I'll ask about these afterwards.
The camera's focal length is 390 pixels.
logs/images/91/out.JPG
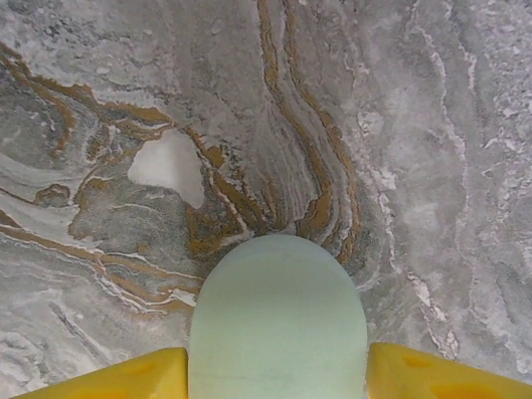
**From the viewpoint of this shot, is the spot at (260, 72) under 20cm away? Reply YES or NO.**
YES

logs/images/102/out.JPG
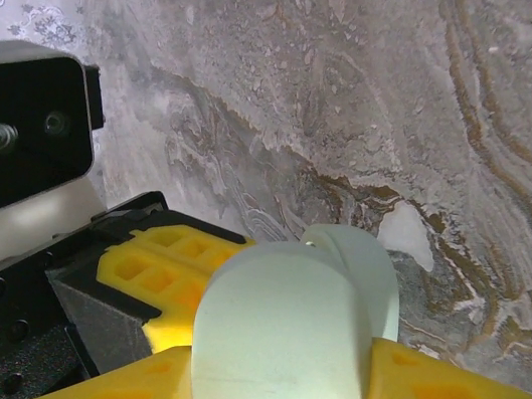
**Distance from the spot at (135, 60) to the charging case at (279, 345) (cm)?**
About 31.8cm.

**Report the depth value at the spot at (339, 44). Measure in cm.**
Approximately 12.9cm.

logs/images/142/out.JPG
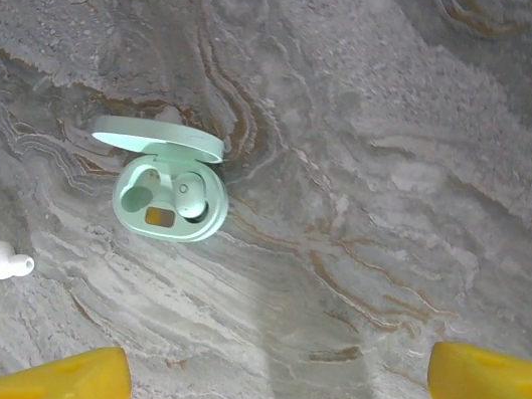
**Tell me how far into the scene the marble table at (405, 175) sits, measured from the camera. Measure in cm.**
About 18.6cm from the camera.

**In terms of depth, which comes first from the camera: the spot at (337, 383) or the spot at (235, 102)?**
The spot at (337, 383), by the look of it.

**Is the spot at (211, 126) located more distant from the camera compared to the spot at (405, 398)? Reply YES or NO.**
YES

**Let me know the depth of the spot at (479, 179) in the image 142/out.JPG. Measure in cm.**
17.8cm, roughly.

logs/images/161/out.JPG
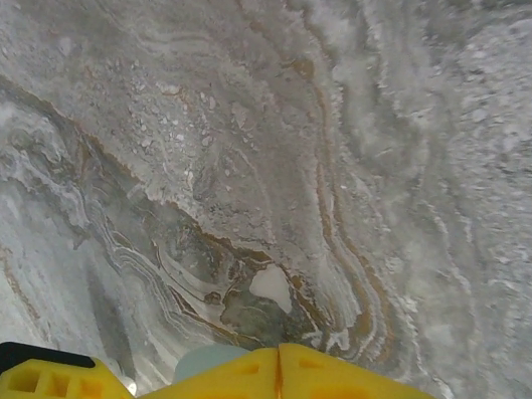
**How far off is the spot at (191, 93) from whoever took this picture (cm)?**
The camera is 18.4cm from the spot at (191, 93).

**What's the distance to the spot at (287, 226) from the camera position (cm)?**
Roughly 16.3cm from the viewpoint.

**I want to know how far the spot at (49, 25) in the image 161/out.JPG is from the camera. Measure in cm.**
It's roughly 23.2cm from the lens.

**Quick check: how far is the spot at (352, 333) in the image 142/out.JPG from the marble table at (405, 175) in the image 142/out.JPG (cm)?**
Approximately 7.9cm.

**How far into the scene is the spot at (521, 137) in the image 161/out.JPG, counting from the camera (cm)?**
12.1cm, roughly.

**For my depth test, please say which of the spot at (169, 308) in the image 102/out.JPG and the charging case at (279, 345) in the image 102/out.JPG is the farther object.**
I think the spot at (169, 308) in the image 102/out.JPG.

